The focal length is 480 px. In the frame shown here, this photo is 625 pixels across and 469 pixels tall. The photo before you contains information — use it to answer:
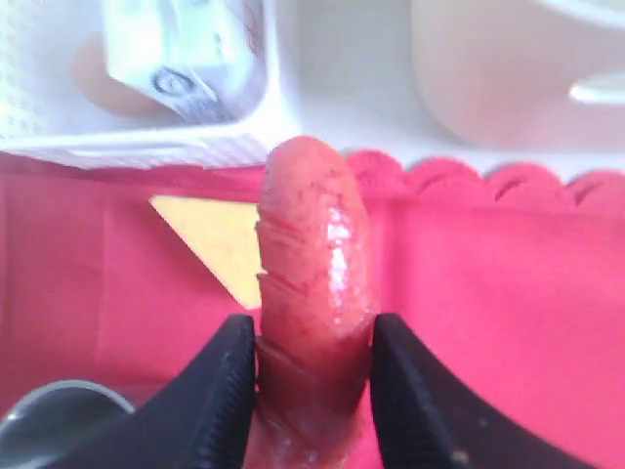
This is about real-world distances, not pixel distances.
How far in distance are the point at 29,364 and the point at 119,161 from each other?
0.414 ft

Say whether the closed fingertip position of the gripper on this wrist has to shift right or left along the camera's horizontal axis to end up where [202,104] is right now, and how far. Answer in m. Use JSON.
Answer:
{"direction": "left", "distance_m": 0.043}

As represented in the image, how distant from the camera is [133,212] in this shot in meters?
0.264

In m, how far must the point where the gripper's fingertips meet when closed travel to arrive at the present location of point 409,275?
0.126

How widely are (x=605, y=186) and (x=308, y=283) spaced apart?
7.59 inches

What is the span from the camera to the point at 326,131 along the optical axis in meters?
0.257

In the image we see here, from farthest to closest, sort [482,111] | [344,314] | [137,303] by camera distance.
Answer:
1. [137,303]
2. [482,111]
3. [344,314]

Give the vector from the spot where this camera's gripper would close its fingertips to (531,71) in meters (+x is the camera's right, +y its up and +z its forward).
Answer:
(0.058, 0.072, 0.010)

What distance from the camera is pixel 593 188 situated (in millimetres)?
230

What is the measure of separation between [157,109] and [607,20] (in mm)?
224

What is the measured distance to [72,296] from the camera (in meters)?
0.267

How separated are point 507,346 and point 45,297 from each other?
0.244 metres

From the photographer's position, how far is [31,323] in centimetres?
27.0

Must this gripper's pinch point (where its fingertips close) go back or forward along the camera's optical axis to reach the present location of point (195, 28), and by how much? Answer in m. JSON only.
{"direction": "forward", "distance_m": 0.036}

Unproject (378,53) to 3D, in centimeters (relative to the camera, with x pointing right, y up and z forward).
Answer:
(3.6, 8.5, 25.4)

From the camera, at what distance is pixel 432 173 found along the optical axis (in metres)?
0.242

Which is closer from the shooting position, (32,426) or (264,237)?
(264,237)

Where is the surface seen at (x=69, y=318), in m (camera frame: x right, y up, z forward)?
(-0.132, -0.056, 0.267)

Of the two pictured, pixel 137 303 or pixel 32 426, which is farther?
pixel 137 303

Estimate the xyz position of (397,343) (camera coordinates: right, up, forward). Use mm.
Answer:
(17, -25, 95)

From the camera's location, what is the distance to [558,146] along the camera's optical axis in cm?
21.7

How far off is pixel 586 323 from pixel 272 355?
185 millimetres

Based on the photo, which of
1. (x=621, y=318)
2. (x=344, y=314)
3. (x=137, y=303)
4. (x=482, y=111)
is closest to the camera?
(x=344, y=314)

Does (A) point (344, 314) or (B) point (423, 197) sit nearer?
(A) point (344, 314)

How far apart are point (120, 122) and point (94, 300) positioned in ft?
0.326

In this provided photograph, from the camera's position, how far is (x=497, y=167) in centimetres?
24.0

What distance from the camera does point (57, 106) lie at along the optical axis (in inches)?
10.29
